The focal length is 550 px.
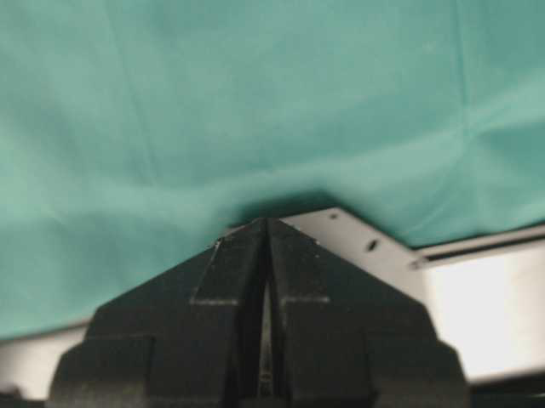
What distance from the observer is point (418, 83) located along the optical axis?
0.406 m

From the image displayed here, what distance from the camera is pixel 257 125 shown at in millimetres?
413

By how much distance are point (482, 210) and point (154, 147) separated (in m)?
0.260

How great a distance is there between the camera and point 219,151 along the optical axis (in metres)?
0.420

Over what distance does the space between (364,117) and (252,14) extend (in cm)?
11.0

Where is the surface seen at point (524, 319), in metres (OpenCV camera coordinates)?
(0.217, 0.091, 0.469)

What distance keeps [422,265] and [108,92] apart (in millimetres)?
270

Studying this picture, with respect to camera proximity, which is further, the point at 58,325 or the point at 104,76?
the point at 58,325

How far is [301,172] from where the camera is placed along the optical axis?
1.402 feet

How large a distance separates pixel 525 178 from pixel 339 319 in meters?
0.387

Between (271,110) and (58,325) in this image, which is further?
(58,325)

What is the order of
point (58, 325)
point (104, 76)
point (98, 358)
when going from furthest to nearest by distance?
point (58, 325) > point (104, 76) > point (98, 358)

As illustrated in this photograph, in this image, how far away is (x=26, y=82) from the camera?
0.397 meters

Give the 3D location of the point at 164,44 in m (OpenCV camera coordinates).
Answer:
(-0.073, -0.118, 0.390)

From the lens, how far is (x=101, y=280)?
1.507ft

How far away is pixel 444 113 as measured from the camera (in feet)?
1.358

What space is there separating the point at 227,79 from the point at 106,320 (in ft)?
1.092

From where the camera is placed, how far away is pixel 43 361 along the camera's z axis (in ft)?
1.600

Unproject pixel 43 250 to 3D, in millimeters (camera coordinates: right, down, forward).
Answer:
(-183, 31, 449)

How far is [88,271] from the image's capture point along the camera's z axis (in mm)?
456

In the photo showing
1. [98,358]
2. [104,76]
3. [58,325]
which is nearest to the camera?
[98,358]

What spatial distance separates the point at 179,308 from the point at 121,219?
363 mm

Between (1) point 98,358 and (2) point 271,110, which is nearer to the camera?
(1) point 98,358
